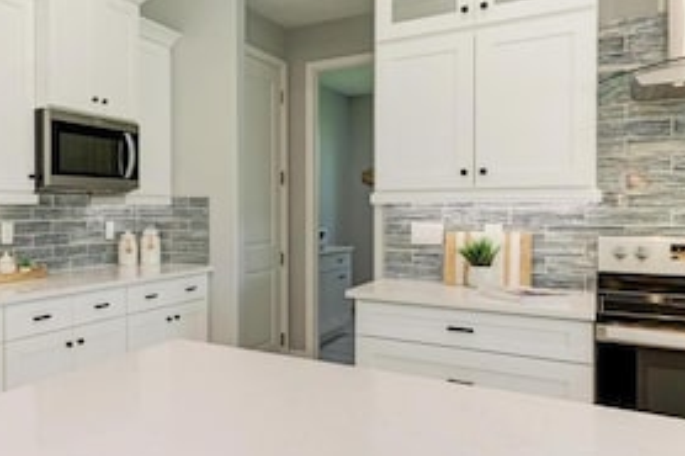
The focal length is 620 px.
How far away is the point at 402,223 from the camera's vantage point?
11.8 feet

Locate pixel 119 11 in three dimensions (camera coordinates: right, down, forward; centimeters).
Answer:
(-130, -127, 338)

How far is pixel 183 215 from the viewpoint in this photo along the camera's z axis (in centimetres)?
410

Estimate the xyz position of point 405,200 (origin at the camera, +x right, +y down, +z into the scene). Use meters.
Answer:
(0.26, -0.14, 3.31)

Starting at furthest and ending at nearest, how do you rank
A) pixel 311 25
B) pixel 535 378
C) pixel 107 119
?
pixel 311 25 → pixel 107 119 → pixel 535 378

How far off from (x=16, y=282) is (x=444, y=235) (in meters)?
2.20

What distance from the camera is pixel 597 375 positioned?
2.67m

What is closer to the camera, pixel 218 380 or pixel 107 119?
pixel 218 380

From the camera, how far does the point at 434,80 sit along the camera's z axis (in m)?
3.23

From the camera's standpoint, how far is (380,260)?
3.62 metres

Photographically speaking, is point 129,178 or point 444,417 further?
point 129,178

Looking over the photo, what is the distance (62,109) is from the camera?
296 centimetres

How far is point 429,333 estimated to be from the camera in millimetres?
2922

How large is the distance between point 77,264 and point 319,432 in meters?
2.91

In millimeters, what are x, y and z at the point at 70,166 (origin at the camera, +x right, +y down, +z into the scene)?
(-1424, -323, 3005)

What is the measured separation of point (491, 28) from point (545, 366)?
1.50m

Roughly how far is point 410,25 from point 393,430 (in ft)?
8.23

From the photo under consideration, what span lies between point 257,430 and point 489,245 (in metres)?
2.41

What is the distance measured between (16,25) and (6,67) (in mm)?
230

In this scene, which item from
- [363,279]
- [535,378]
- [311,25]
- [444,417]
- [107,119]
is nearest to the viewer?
[444,417]

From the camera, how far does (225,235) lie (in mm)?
3993

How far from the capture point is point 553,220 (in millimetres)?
3358

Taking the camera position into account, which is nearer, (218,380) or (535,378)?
(218,380)
